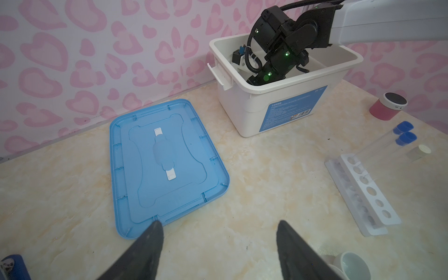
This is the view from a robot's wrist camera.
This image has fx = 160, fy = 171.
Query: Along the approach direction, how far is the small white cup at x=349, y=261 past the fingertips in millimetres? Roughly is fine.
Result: ~86 mm
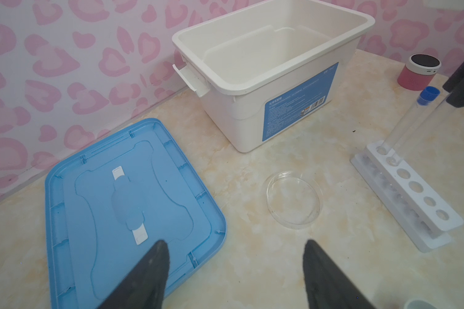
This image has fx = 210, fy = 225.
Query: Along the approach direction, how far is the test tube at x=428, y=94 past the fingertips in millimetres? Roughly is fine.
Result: ~175 mm
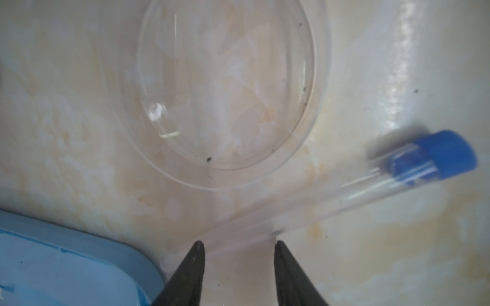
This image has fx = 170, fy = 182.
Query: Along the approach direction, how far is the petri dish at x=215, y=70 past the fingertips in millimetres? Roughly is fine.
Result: ~27 mm
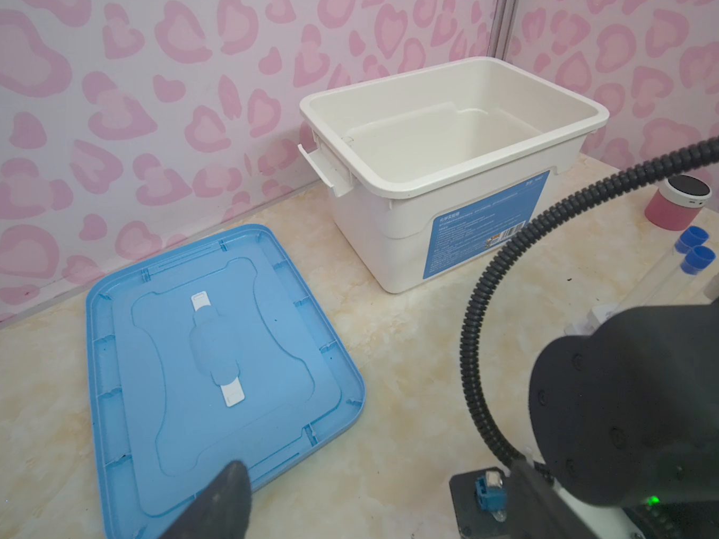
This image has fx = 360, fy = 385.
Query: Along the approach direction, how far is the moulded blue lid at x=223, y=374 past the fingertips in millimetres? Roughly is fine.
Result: ~246 mm
